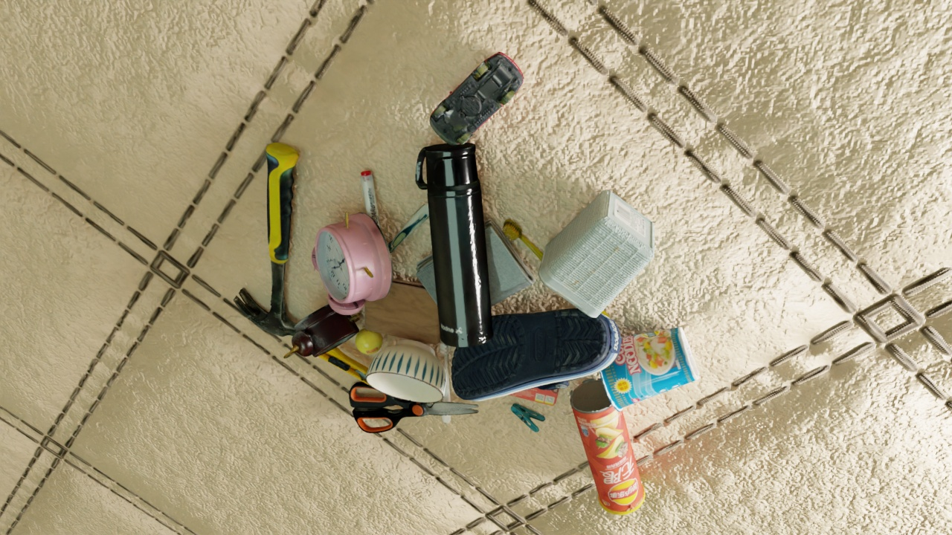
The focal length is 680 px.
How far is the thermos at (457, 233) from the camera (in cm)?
83.6
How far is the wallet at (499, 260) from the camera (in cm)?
89.2
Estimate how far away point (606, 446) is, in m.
0.96
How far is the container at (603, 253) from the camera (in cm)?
80.0
